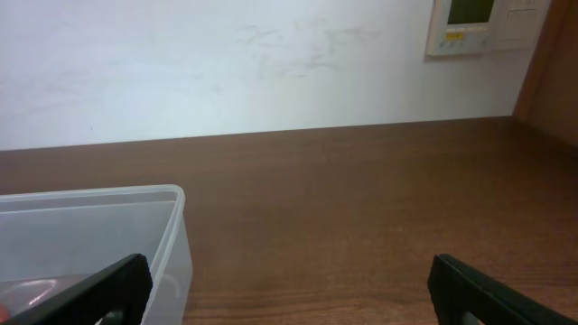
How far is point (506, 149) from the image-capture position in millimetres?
526

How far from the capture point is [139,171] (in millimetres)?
504

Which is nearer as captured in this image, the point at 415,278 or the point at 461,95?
the point at 415,278

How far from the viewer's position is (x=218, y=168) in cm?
50.6

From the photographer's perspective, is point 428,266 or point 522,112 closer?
point 428,266

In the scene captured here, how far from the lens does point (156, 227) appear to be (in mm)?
289

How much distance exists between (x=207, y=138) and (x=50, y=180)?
277 mm

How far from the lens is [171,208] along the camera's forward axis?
0.909ft

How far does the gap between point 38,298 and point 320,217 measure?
0.32m

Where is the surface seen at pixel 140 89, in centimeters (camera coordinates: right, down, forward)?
(-28.6, -14.0, 57.1)

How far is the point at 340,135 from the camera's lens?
23.73 inches

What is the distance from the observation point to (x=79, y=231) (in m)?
0.29

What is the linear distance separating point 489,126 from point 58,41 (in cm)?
85.5

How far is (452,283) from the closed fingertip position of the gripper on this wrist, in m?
0.05

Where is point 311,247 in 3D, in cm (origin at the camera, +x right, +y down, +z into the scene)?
(2.9, 10.0, 33.8)

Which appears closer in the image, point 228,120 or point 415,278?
point 415,278

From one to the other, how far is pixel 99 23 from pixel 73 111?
0.605 feet

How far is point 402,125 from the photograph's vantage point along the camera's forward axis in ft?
2.10

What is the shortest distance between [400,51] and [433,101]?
14.3 centimetres

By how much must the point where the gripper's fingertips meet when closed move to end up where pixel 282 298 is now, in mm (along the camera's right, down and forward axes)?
(-4, 97, 187)

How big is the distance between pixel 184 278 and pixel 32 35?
53.2 cm

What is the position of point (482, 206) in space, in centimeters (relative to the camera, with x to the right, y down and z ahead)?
(26.3, 6.0, 39.0)

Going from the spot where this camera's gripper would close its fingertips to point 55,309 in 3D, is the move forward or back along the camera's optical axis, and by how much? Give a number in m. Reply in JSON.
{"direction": "back", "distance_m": 0.034}

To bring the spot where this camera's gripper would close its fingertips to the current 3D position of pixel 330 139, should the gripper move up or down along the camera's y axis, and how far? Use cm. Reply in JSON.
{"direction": "up", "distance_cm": 7.9}

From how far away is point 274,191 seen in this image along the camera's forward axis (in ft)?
1.44

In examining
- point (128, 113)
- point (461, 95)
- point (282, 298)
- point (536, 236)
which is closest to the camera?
point (282, 298)

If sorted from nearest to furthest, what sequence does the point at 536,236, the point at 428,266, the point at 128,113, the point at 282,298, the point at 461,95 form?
the point at 282,298
the point at 428,266
the point at 536,236
the point at 128,113
the point at 461,95
